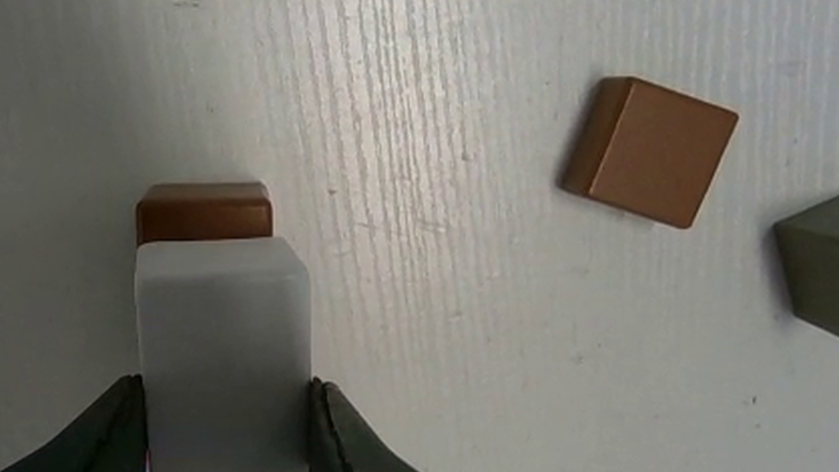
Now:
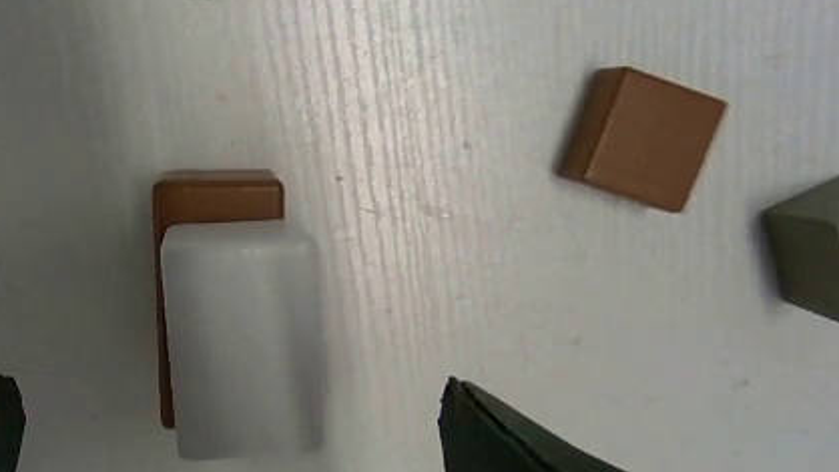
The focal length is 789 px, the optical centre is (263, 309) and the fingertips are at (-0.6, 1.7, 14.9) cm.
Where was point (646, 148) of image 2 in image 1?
[652, 162]
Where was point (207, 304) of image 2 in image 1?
[186, 334]
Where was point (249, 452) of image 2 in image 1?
out of view
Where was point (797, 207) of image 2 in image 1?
[811, 222]
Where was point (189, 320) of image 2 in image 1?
[168, 347]
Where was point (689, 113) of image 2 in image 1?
[697, 125]
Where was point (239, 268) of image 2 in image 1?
[220, 297]
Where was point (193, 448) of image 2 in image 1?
out of view
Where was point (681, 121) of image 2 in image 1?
[689, 134]
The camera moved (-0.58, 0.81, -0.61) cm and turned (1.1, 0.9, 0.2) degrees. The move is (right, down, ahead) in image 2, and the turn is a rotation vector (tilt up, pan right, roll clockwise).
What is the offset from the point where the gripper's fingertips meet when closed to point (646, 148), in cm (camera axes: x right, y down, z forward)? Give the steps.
Same point in image 1: (652, 162)
Lens distortion: small
With the camera's turn undone = (652, 162) rotated by (-1.1, -0.9, -0.2) degrees = (635, 177)
Parallax in y = 177 − 148 = 29 px
Pixels from centre = 177 − 309 = -132 px
Depth = (focal length × move down − pixels from centre × move ahead) / parallax = (789 × 0.81 − (-132) × (-0.61)) / 29 = (639.09 − 80.52) / 29 = 558.57 / 29 = 19.3 cm
Right of the camera = (x − centre x) × depth / focal length = (646 − 263) × 19.3 / 789 = 9.4 cm
Down from the camera = (y − centre y) × depth / focal length = (148 − 309) × 19.3 / 789 = -3.9 cm
From the fingertips = (right, down, depth) − fingertips = (9.4, -3.9, 19.3) − (-0.6, 1.7, 14.9) = (10.0, -5.6, 4.4) cm
Between the fingers? no
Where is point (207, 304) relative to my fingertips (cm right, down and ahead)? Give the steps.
Same point in image 1: (186, 334)
Lens distortion: small
With the camera's turn undone = (186, 334) rotated by (-1.1, -0.9, -0.2) degrees = (174, 350)
Parallax in y = 350 − 304 = 46 px
Pixels from centre = 350 − 309 = 41 px
Depth = (focal length × move down − pixels from centre × move ahead) / parallax = (789 × 0.81 − 41 × (-0.61)) / 46 = (639.09 − (-25.01)) / 46 = 664.1 / 46 = 14.4 cm
Right of the camera = (x − centre x) × depth / focal length = (207 − 263) × 14.4 / 789 = -1.0 cm
Down from the camera = (y − centre y) × depth / focal length = (304 − 309) × 14.4 / 789 = -0.1 cm
From the fingertips = (right, down, depth) − fingertips = (-1.0, -0.1, 14.4) − (-0.6, 1.7, 14.9) = (-0.4, -1.8, -0.5) cm
Between the fingers? maybe
